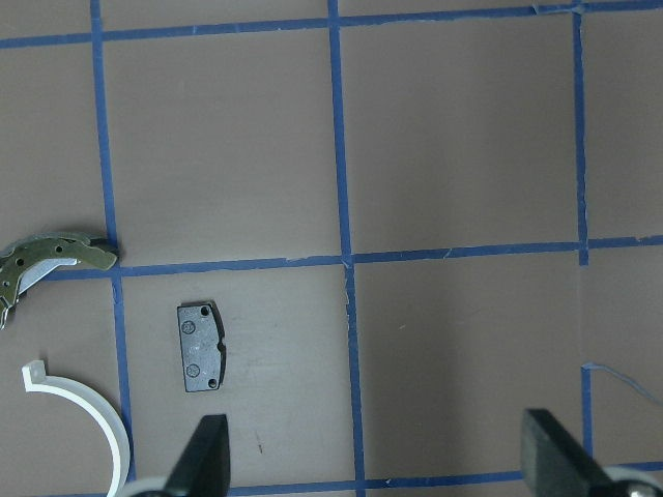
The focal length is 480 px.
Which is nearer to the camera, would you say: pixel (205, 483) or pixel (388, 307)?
pixel (205, 483)
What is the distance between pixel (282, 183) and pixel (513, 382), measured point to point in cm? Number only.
31.7
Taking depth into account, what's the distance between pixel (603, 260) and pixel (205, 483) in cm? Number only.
48.9
